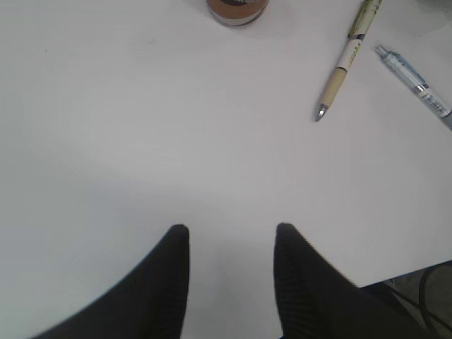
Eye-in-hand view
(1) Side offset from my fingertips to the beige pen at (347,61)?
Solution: From here, 11.0 cm to the right.
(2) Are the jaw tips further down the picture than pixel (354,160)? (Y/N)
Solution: Y.
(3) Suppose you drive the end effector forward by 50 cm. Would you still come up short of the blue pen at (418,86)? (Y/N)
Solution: N
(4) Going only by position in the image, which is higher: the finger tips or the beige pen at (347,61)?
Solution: In the image, the beige pen at (347,61) appears higher than the finger tips.
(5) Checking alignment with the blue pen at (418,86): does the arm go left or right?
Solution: Right, judging by the image.
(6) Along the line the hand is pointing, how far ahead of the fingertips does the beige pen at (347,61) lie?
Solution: 24.1 cm in the pointing direction.
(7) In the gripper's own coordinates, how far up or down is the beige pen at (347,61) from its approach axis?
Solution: It's 3.9 cm up.
